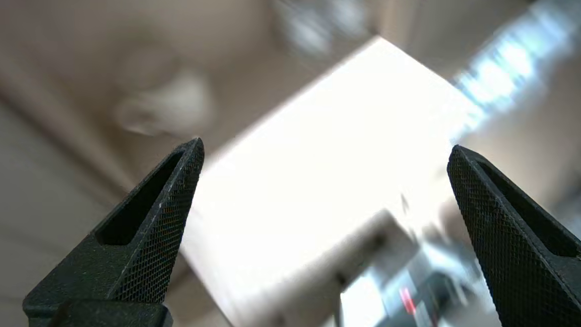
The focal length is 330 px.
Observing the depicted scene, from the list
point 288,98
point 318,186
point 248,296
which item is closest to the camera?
point 248,296

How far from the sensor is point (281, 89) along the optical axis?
1.651 feet

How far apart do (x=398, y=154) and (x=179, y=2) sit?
0.362 m

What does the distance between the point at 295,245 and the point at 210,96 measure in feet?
0.863

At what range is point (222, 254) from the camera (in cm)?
40.0

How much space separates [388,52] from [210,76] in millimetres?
287

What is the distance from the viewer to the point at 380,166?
0.435m

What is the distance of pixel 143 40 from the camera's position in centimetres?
44.2

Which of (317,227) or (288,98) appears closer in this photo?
(317,227)

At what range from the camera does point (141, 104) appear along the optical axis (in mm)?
477

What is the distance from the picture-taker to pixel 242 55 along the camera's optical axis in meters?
0.543

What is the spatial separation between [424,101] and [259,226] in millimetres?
295

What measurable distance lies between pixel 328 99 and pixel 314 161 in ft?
0.346

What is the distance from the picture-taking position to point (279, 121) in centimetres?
47.6

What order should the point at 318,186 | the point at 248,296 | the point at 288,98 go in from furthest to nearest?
the point at 288,98, the point at 318,186, the point at 248,296

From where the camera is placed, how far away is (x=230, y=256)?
1.306ft

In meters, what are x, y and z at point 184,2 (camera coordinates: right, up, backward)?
(-0.145, 0.221, -0.451)

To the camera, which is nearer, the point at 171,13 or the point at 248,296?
the point at 248,296

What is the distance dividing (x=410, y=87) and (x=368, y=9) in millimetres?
169

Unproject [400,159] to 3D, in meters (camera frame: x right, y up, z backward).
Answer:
(0.149, 0.005, -0.439)

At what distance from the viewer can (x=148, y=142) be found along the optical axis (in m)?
0.478

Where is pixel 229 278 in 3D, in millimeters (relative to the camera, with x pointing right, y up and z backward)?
(-71, -136, -387)

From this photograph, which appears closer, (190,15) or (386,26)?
(190,15)
